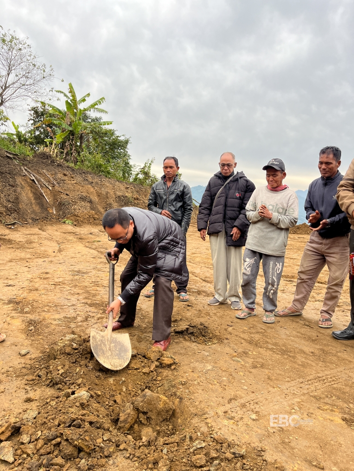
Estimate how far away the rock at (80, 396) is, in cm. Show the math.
Edge pixels: (70, 395), (90, 396)
Physical size ≈ 13.6 cm
Apparent size = √((90 − 70)² + (396 − 395)²) = 20 px
Focal length ≈ 320 px
Distance = focal length × physical size ÷ apparent size = 320 × 13.6 ÷ 20 = 217.6 cm
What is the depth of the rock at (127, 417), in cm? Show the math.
Edge pixels: (134, 408), (117, 428)
Physical size ≈ 17.2 cm
Apparent size = √((134 − 117)² + (428 − 408)²) = 26 px
Distance = focal length × physical size ÷ apparent size = 320 × 17.2 ÷ 26 = 211.7 cm
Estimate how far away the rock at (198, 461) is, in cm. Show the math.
Edge pixels: (191, 460), (206, 460)
Physical size ≈ 8.0 cm
Apparent size = 206 − 191 = 15 px
Distance = focal length × physical size ÷ apparent size = 320 × 8.0 ÷ 15 = 170.7 cm
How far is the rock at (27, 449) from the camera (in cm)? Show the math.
Edge pixels: (19, 448), (36, 448)
Physical size ≈ 9.4 cm
Apparent size = 36 − 19 = 17 px
Distance = focal length × physical size ÷ apparent size = 320 × 9.4 ÷ 17 = 176.9 cm
